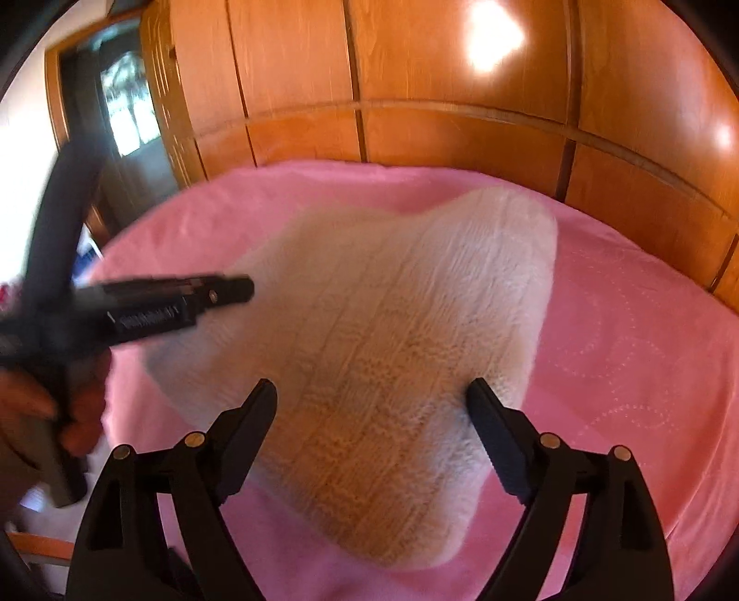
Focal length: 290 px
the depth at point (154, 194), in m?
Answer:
approx. 1.899 metres
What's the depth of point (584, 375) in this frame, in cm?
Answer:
approx. 15.8 centimetres
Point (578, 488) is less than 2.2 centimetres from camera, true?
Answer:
no
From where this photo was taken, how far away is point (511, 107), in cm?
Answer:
approx. 33.0 centimetres
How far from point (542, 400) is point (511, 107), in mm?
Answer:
approx. 438 millimetres
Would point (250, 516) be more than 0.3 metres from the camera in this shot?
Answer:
no
